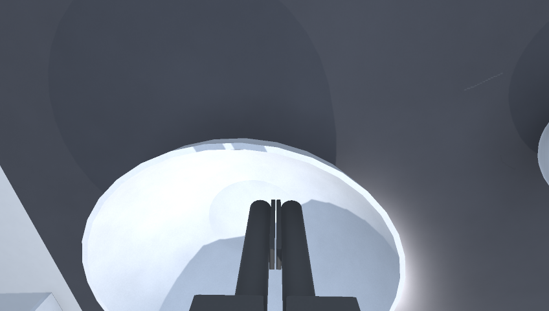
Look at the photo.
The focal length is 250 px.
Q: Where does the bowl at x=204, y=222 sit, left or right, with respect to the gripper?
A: left
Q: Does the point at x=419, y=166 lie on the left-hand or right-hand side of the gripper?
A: right
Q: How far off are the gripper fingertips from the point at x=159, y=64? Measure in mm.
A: approx. 121 millimetres
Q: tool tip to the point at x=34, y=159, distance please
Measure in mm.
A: approx. 199 millimetres
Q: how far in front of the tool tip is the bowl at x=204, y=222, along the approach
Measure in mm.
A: approx. 50 millimetres
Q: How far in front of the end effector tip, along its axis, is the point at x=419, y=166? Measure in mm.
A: approx. 52 millimetres
